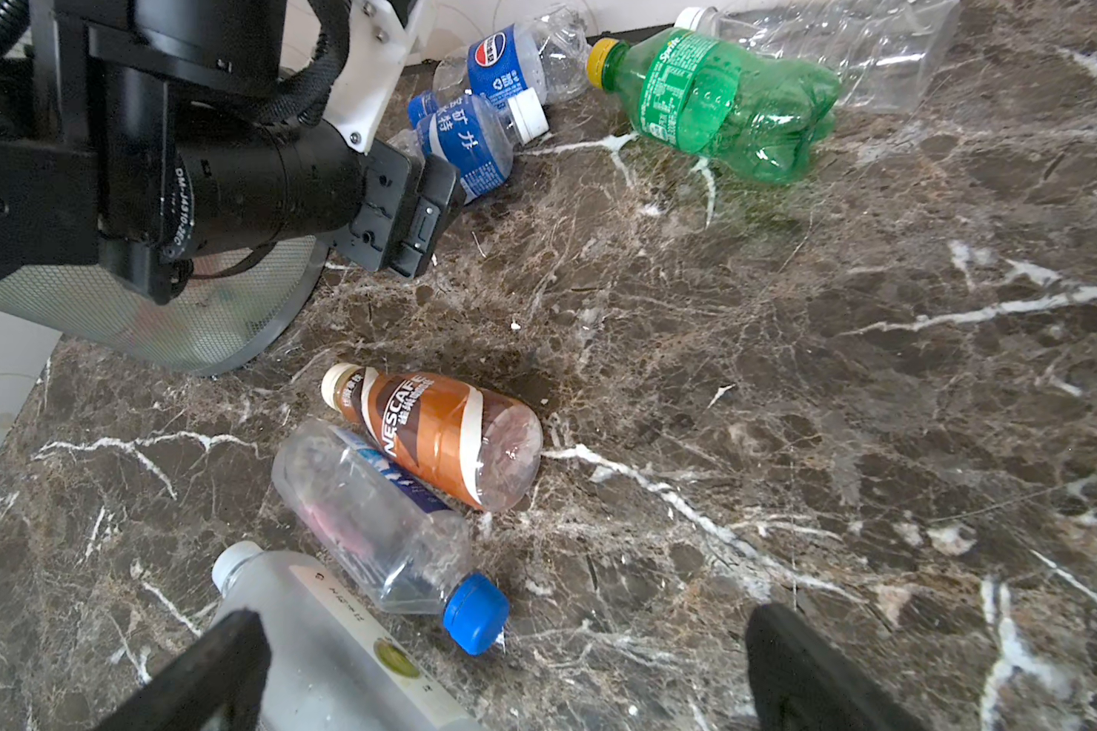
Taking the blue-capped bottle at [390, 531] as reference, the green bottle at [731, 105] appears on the right side in the photo.
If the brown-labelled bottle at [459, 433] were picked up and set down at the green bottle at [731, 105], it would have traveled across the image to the right.
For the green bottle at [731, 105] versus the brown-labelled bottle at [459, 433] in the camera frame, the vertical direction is up.
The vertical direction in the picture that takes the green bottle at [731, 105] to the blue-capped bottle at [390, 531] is down.
